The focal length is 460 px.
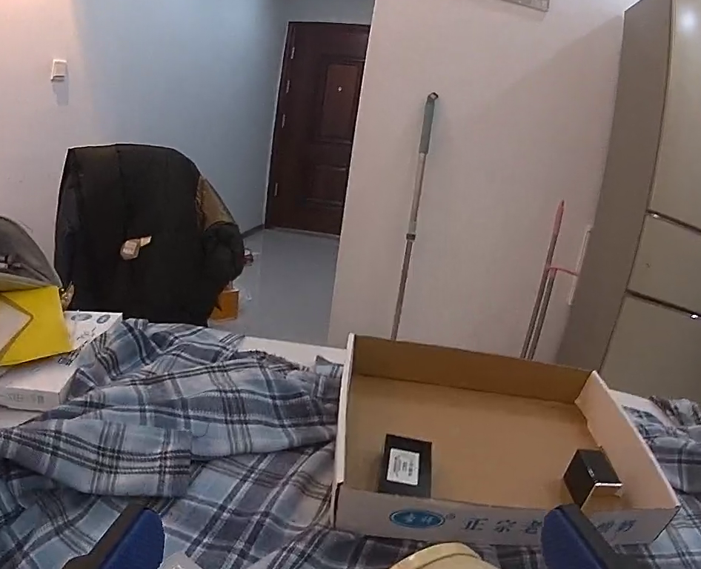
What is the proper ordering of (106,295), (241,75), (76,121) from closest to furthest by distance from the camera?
(106,295), (76,121), (241,75)

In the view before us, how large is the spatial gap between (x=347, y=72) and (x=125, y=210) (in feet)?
10.81

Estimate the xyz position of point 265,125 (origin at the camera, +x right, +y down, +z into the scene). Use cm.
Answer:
(-78.3, -152.3, 407.8)

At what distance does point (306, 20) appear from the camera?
3.93 m

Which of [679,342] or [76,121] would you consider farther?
[76,121]

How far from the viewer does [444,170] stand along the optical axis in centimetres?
162.9

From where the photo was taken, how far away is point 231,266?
143.6cm

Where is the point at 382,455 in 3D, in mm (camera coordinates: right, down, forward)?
(21, 110, 279)

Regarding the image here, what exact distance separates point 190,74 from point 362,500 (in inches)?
118.19

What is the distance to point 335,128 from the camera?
13.681ft

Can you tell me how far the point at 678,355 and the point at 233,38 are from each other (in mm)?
3374

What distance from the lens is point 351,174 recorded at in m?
1.69

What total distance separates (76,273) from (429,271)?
1259 millimetres

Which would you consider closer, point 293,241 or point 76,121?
point 76,121

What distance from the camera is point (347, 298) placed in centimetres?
181.9

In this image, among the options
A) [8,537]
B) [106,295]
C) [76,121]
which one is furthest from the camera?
[76,121]

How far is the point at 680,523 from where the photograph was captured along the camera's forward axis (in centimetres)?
25.4

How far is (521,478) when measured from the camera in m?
0.29

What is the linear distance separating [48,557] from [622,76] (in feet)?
6.23

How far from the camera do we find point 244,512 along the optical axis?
9.43 inches

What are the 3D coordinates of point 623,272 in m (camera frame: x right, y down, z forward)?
(0.817, -0.072, 1.202)

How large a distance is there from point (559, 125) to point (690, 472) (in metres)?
1.50
